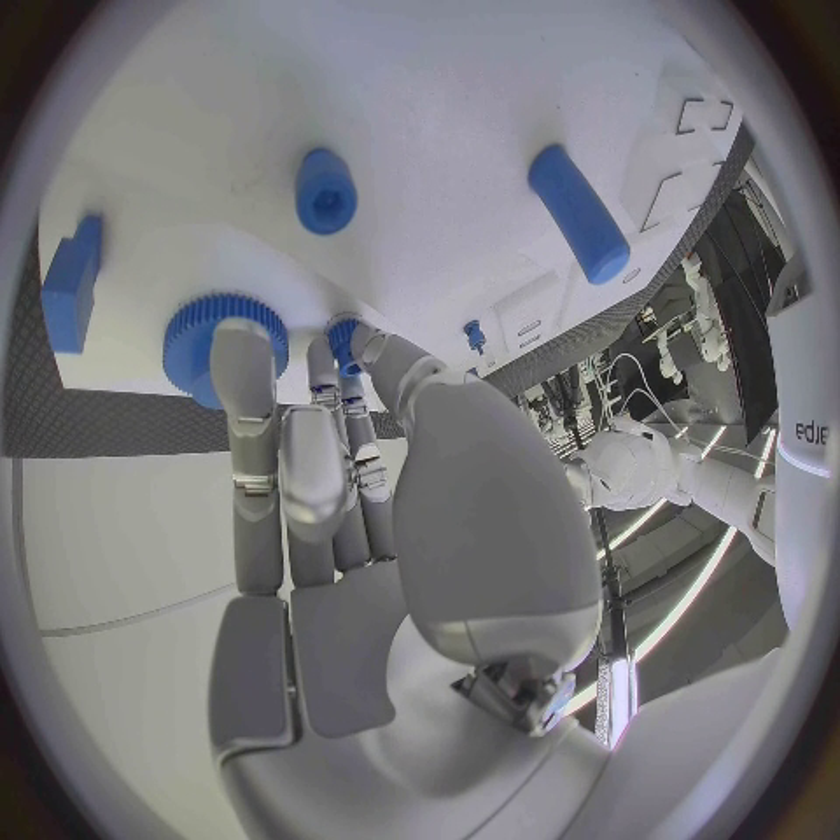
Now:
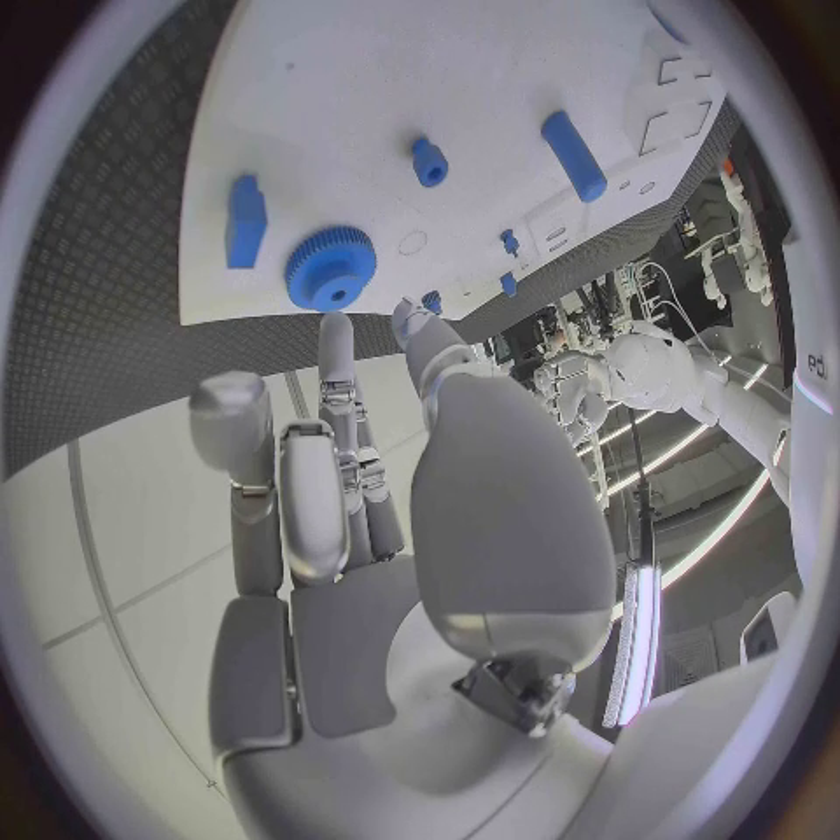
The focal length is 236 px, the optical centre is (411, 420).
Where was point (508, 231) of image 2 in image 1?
[473, 323]
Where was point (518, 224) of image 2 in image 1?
[487, 315]
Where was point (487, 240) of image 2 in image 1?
[446, 332]
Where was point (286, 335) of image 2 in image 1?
[198, 414]
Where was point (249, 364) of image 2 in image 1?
[161, 437]
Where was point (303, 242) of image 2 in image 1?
[180, 311]
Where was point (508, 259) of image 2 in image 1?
[472, 356]
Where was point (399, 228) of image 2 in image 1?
[321, 306]
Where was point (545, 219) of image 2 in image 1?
[518, 310]
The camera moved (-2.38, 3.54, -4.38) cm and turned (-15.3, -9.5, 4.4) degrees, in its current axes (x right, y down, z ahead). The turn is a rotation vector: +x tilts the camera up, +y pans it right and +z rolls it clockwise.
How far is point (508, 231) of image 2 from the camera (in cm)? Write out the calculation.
In image 1: (473, 323)
Lens distortion: too large to triangulate
Depth ≈ 18.8 cm
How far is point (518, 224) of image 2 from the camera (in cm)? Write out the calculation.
In image 1: (487, 315)
Lens distortion: too large to triangulate
Depth ≈ 18.4 cm
